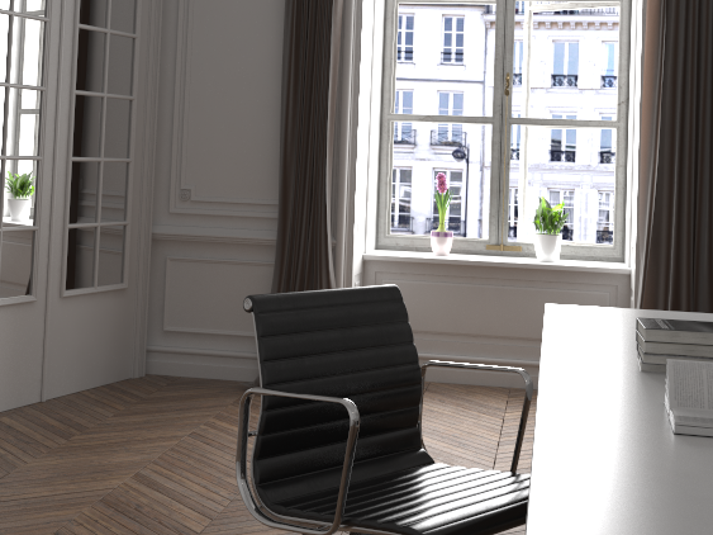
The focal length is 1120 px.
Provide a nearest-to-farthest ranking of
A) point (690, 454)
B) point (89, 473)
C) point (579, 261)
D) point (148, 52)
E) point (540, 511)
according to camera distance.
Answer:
point (540, 511) < point (690, 454) < point (89, 473) < point (148, 52) < point (579, 261)

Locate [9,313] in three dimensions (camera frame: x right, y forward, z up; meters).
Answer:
(-1.61, 5.29, -0.21)

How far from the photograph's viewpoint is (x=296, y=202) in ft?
19.8

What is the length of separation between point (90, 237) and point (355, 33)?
1757 mm

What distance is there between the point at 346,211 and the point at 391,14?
4.42 feet

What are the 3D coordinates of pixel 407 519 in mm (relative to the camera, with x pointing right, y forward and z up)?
(96, 2205, -469)

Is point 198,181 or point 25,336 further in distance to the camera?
point 198,181

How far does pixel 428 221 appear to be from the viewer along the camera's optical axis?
375 inches

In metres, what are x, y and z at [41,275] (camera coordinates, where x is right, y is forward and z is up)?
(-1.52, 5.45, -0.04)

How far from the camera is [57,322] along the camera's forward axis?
220 inches

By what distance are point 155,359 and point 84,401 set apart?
0.75 meters

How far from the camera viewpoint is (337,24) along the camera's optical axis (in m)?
5.87

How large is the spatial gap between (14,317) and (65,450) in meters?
0.90

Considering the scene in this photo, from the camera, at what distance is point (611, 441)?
2040mm

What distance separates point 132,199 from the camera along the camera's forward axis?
6.03 m

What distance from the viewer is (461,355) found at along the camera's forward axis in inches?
251

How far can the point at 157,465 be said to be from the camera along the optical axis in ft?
14.9

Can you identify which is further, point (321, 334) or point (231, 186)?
point (231, 186)

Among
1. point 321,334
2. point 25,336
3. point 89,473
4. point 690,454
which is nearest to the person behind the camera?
point 690,454

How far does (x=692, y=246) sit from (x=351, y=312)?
3.39 meters

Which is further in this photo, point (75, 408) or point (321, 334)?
point (75, 408)

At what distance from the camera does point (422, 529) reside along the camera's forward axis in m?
2.14

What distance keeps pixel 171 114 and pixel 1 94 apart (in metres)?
1.27
